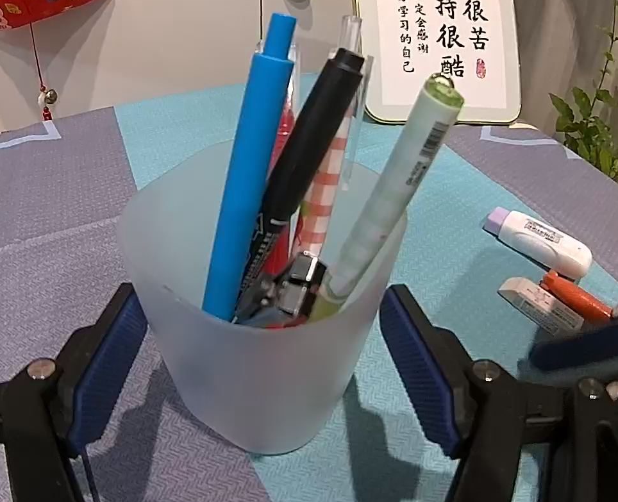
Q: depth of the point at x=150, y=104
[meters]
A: 0.355 meters
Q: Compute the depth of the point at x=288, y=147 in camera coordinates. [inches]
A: 3.7 inches
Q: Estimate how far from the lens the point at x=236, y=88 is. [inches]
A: 15.5 inches
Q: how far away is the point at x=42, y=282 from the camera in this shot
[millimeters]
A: 182 millimeters
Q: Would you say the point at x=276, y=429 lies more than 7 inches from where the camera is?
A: no
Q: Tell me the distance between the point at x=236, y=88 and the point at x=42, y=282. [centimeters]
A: 29.7 centimeters
